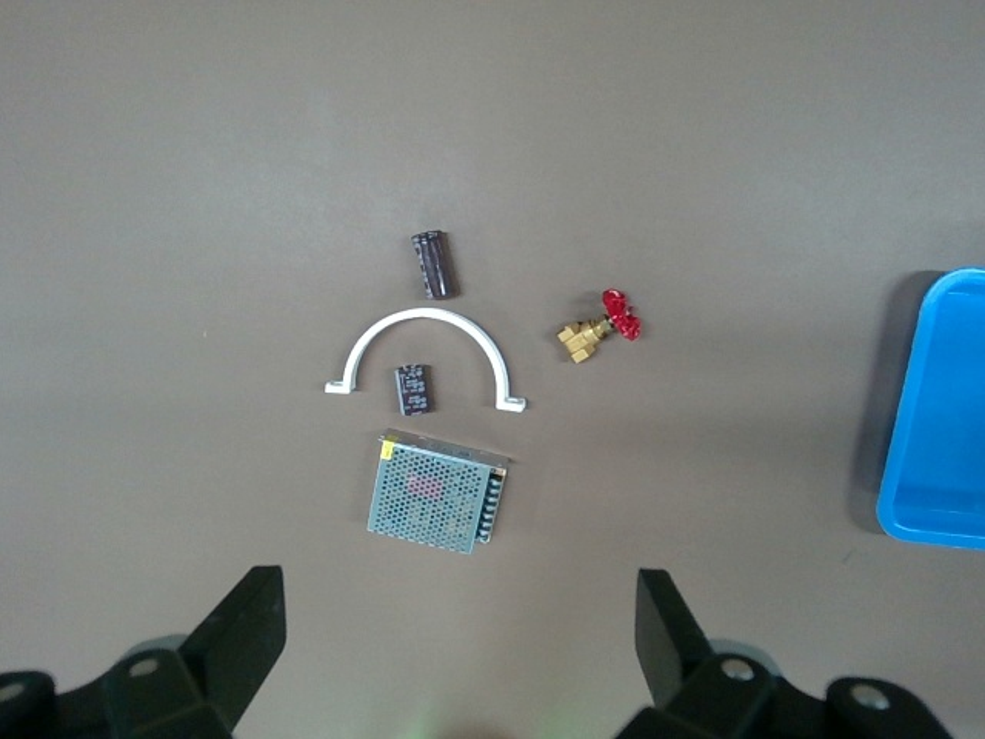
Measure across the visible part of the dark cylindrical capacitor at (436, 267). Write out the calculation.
Actual size: about 6.1 cm
Edge pixels: (428, 233), (444, 297)
Size in pixels = sqrt((444 - 428)^2 + (297 - 233)^2) = 66 px
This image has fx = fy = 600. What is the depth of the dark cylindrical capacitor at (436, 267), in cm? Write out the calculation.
Depth = focal length * actual size / size in pixels = 600 * 6.1 / 66 = 55.5 cm
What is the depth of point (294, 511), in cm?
64.6
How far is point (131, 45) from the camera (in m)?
0.56
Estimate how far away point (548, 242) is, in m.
0.57
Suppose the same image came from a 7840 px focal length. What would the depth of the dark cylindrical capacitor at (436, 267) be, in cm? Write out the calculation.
Depth = focal length * actual size / size in pixels = 7840 * 6.1 / 66 = 724.6 cm
